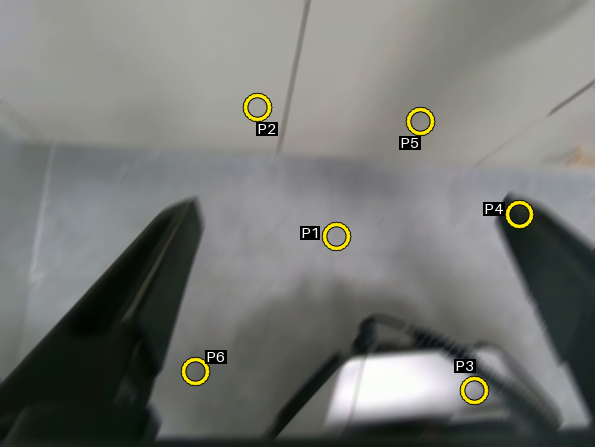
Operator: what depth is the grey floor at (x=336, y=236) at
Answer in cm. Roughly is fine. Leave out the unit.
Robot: 76
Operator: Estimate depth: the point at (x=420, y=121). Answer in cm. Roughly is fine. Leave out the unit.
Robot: 52
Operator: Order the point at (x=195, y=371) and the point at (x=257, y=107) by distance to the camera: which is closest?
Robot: point at (x=257, y=107)
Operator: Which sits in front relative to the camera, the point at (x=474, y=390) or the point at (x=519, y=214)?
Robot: point at (x=519, y=214)
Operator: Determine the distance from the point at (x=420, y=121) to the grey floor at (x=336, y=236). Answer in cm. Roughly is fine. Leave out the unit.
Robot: 30
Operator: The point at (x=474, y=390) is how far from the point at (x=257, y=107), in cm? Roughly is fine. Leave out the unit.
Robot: 49
